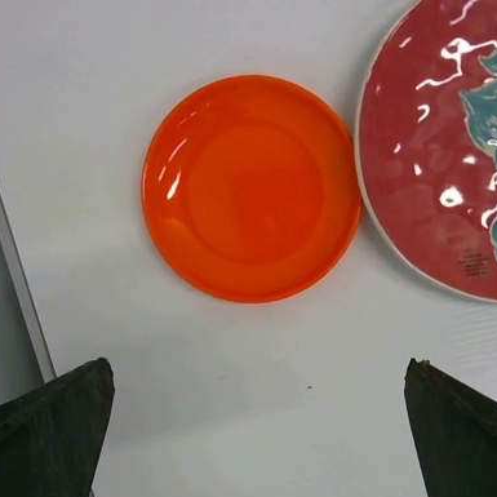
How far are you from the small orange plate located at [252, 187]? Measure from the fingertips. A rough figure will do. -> 0.23 m
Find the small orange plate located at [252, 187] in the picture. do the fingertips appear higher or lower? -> lower
